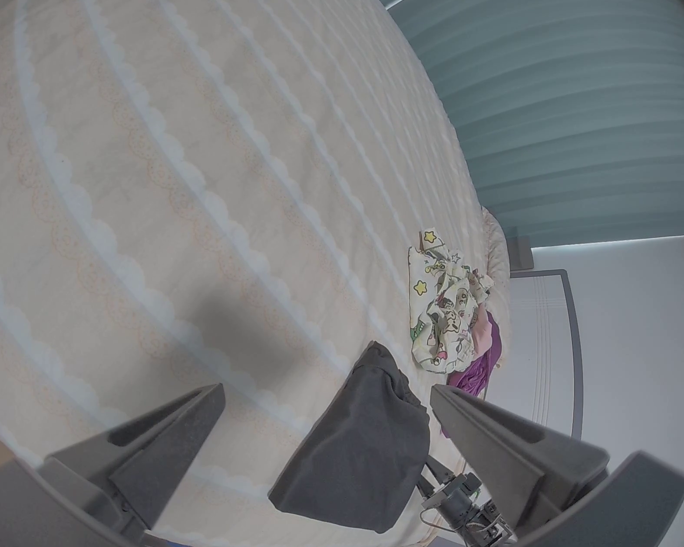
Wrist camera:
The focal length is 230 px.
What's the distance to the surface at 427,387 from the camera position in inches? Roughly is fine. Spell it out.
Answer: Sixteen inches
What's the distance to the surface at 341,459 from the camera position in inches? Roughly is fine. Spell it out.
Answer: Eight inches
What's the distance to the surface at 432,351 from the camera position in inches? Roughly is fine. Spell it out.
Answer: Thirteen inches
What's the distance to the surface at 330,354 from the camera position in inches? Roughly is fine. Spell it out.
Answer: Nine inches
